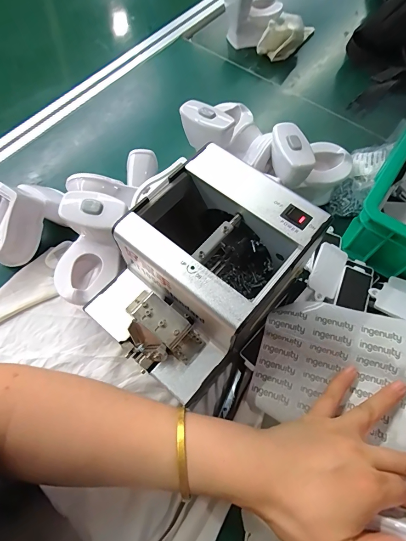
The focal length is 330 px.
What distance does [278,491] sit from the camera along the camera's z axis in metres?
0.22

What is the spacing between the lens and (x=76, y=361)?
1.144 feet

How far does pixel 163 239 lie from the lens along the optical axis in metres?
0.25

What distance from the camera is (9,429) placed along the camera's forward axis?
0.23 metres

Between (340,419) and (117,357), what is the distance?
222mm

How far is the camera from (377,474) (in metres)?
0.23

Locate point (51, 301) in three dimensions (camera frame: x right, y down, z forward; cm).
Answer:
(-17.6, 3.5, 37.8)

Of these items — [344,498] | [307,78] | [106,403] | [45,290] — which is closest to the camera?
[344,498]

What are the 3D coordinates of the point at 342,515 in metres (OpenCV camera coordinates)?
(0.089, 0.157, 0.208)

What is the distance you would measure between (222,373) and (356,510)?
15.8cm

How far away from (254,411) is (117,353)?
0.508ft

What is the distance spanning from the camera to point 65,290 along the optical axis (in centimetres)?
32.4

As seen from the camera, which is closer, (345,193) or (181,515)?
(181,515)

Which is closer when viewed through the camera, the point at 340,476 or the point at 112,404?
the point at 340,476

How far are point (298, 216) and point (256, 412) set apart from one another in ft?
0.64

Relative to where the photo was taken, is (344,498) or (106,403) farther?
(106,403)

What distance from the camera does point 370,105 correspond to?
0.45 metres

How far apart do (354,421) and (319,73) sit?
123.3 centimetres

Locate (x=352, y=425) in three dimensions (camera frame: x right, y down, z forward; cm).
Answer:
(12.3, 12.6, 26.7)

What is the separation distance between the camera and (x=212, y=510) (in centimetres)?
28.9

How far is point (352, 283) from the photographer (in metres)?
0.35

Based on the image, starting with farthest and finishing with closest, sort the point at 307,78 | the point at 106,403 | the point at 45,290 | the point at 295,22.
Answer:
the point at 307,78 → the point at 295,22 → the point at 45,290 → the point at 106,403

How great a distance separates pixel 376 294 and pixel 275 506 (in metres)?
0.23
